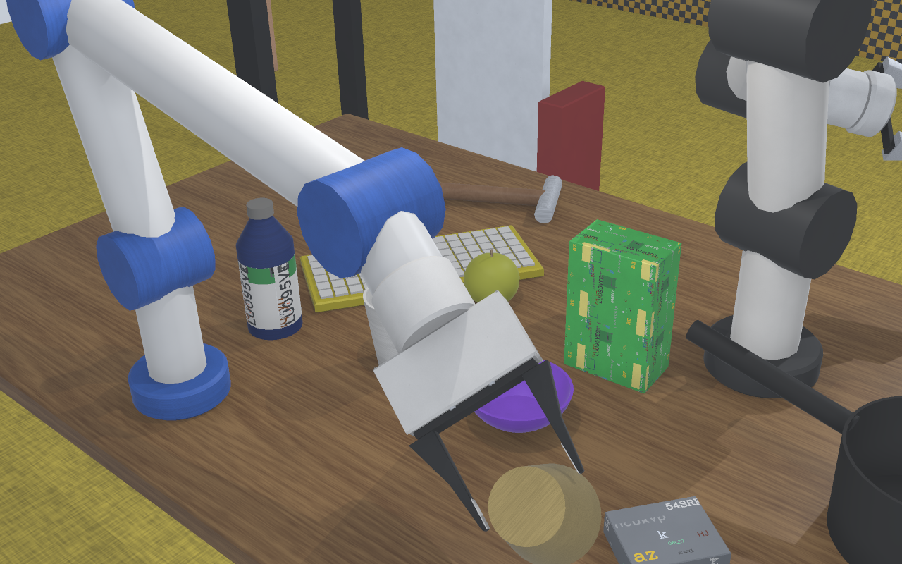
From the camera, how far is the box at x=621, y=304? Answer in a sentence.
From the lens, the box at x=621, y=304 is about 1050 millimeters away.
From the camera, how far is the cup at x=545, y=512? Answer in a sentence.
From the lens, the cup at x=545, y=512 is about 654 millimeters away.
From the camera, how far is the bottle at x=268, y=274? Answer in a sentence.
From the lens, the bottle at x=268, y=274 is about 1147 millimeters away.
From the camera, how far is the point at x=671, y=318? Answer in a sentence.
From the lens, the point at x=671, y=318 is about 1088 millimeters away.
From the camera, how far is the point at x=730, y=490? Answer in a sentence.
From the lens, the point at x=730, y=490 is about 952 millimeters away.
From the camera, how far is the point at x=542, y=287? Answer in a sentence.
From the lens, the point at x=542, y=287 is about 1283 millimeters away.
Order the point at x=750, y=154 and the point at x=526, y=311 by distance to the camera: which is closest? Answer in a sentence.
Between the point at x=750, y=154 and the point at x=526, y=311, the one closer to the camera is the point at x=750, y=154.
Tell me which of the point at x=531, y=438 and the point at x=386, y=247 sits nearer to the lens. Answer in a sentence.
Of the point at x=531, y=438 and the point at x=386, y=247, nearest the camera position is the point at x=386, y=247.
